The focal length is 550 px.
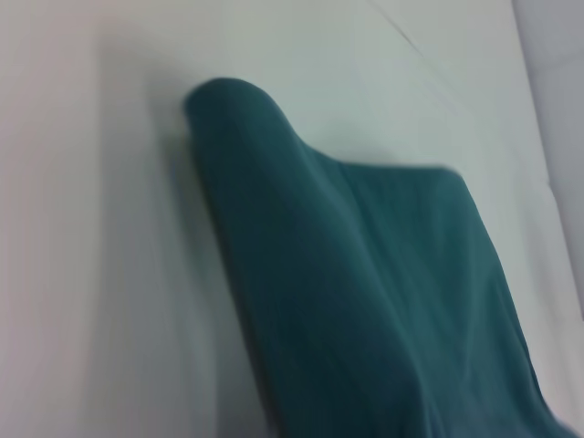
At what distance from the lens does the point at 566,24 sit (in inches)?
34.48

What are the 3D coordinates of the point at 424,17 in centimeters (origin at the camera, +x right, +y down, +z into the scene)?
(13.1, -19.4, 53.0)

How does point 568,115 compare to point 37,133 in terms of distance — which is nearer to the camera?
point 37,133

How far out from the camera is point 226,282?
22.5cm

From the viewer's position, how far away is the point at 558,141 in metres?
0.857

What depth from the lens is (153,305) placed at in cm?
19.3

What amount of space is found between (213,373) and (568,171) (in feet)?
2.587

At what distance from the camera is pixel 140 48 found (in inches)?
8.68

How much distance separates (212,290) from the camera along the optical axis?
21.7 centimetres

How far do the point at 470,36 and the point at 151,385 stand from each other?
603mm

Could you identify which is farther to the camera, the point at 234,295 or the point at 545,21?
the point at 545,21

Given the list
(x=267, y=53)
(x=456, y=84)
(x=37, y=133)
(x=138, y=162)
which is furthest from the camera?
(x=456, y=84)

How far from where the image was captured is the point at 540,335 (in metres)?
0.581

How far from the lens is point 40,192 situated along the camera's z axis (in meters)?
0.175

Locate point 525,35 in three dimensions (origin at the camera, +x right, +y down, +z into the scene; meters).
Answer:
(0.390, -0.307, 0.916)

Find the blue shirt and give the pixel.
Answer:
[365, 282]

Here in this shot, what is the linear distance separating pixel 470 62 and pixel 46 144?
54.9 centimetres

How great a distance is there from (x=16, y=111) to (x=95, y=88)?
1.27 inches
